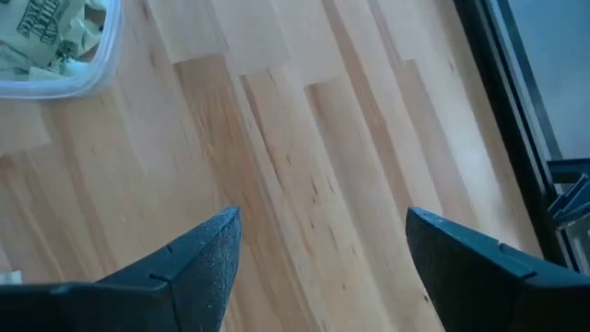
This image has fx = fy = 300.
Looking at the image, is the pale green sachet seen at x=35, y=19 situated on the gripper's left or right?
left

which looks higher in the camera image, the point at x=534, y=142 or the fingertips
the point at x=534, y=142

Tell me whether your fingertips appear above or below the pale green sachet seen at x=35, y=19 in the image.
below

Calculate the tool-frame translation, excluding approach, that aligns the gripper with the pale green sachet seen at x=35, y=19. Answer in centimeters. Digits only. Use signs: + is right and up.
(-16.5, 7.5)

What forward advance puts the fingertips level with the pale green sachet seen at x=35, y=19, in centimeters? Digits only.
9.6

